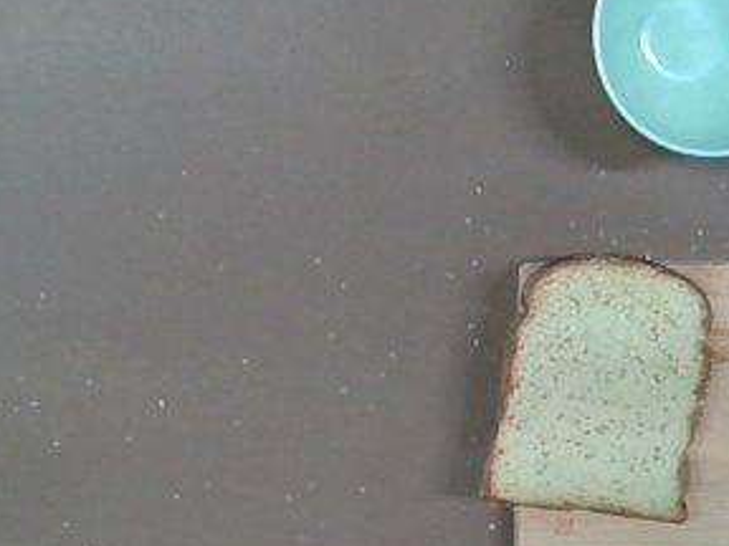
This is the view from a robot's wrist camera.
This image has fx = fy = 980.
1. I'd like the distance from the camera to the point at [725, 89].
It's about 19.9 inches away.
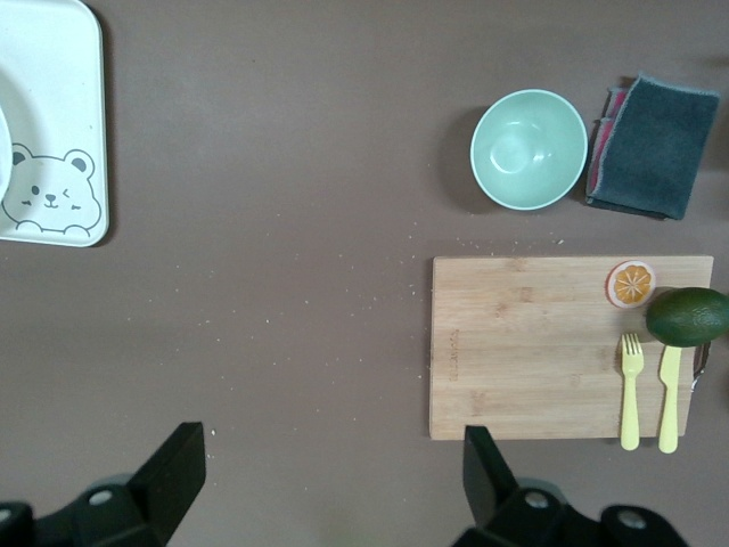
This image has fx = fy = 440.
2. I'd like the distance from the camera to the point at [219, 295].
It's about 21.1 inches away.
